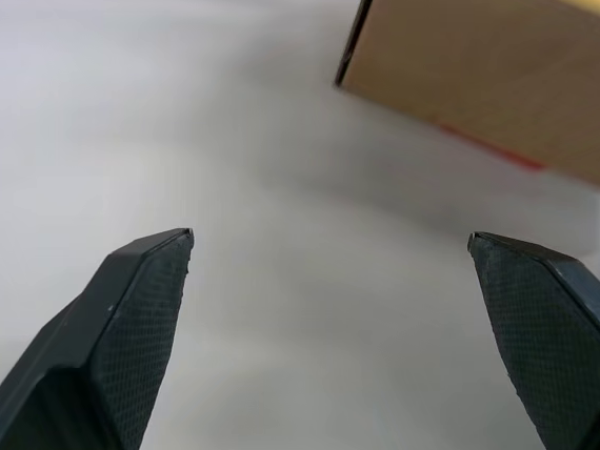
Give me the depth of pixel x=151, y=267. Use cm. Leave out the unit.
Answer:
7
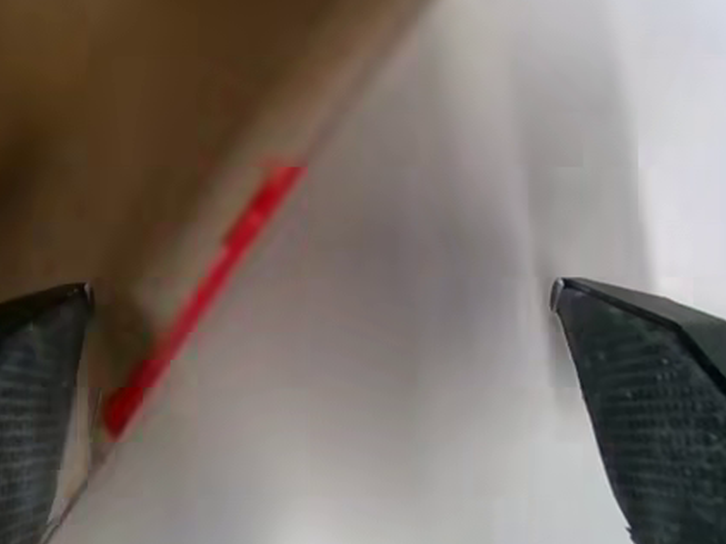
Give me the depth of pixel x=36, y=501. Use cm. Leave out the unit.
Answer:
8
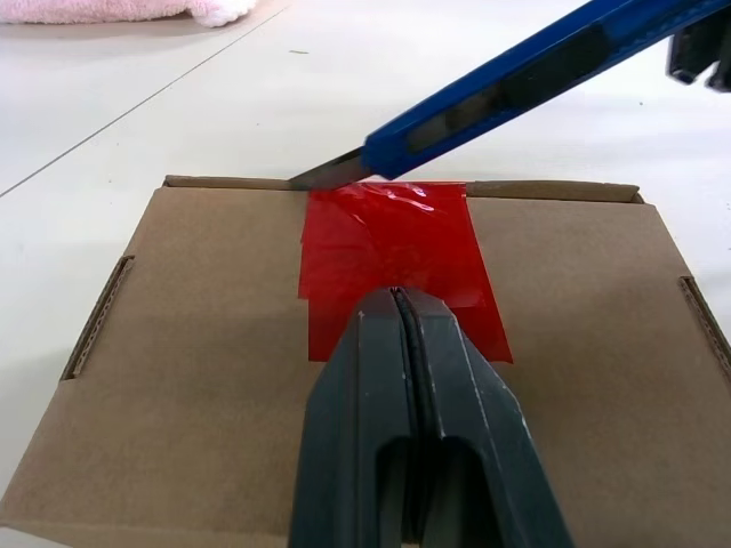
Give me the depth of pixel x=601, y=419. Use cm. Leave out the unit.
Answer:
9
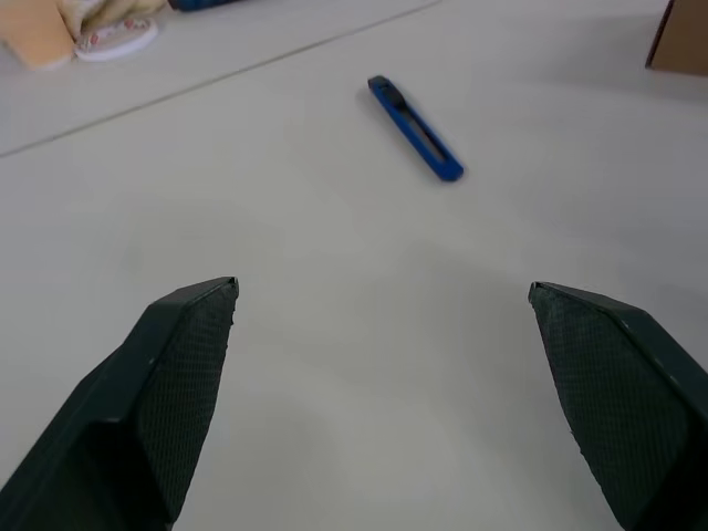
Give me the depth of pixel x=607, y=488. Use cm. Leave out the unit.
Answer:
7
